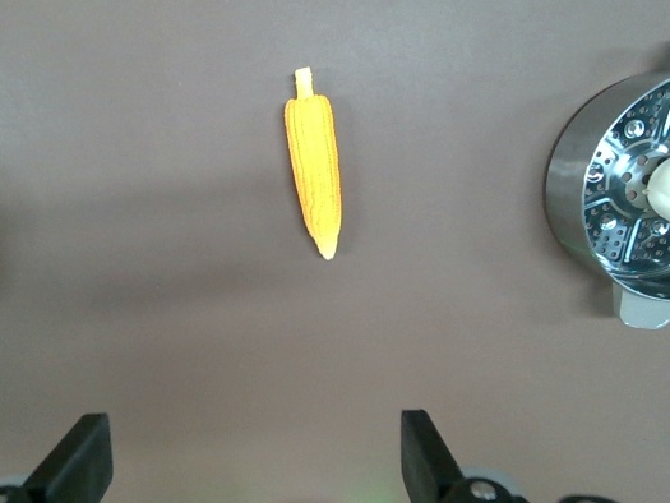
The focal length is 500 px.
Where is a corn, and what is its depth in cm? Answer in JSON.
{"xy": [308, 114], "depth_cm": 51.5}
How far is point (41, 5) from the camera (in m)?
0.524
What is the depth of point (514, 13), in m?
0.518
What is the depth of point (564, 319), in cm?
60.7
